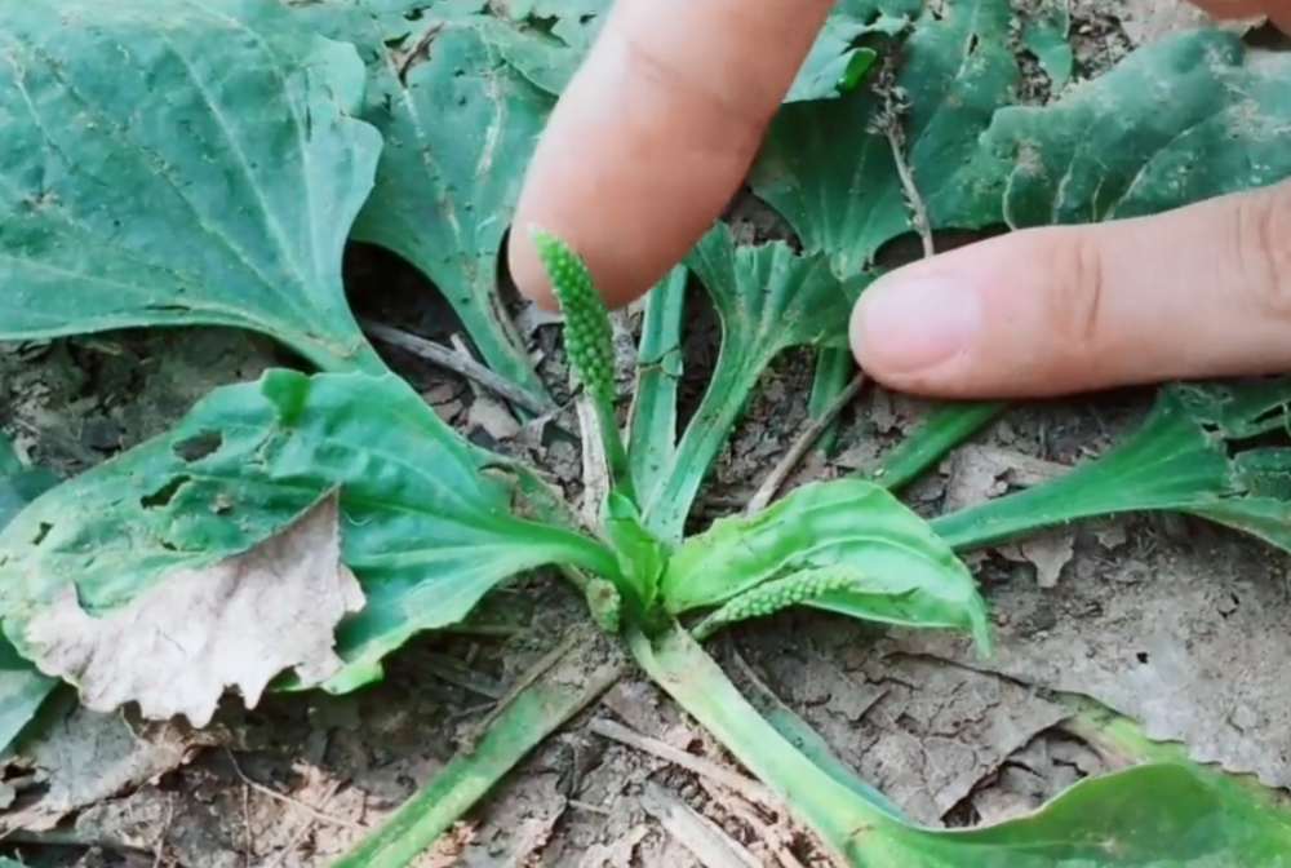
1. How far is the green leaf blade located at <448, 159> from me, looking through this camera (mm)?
204 millimetres.
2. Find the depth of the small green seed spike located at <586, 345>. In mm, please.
172 millimetres.
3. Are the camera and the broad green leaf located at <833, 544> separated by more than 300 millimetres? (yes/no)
No.
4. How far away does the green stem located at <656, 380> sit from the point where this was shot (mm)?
195 millimetres.
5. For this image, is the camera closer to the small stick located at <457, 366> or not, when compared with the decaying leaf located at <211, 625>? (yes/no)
No.
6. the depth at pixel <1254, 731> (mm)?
183 millimetres.
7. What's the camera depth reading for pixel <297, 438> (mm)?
180 millimetres.
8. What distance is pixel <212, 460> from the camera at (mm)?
180 millimetres.
